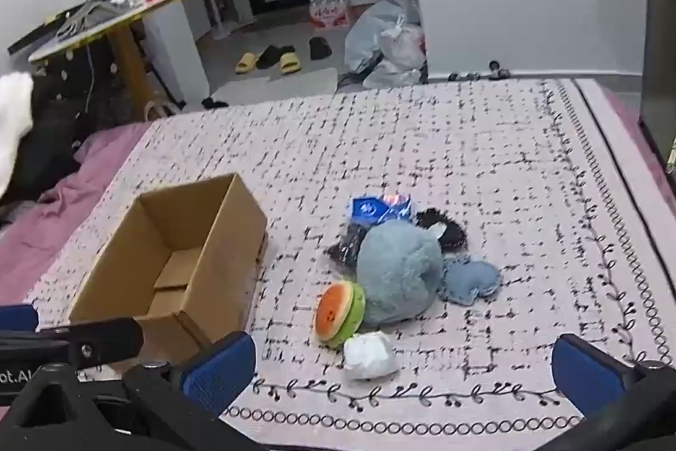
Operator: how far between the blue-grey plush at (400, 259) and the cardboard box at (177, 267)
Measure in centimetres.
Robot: ~30.3 cm
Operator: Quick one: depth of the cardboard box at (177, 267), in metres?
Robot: ~0.524 m
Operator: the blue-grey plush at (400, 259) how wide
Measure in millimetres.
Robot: ~81 mm
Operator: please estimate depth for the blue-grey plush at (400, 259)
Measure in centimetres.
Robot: ~40.4 cm
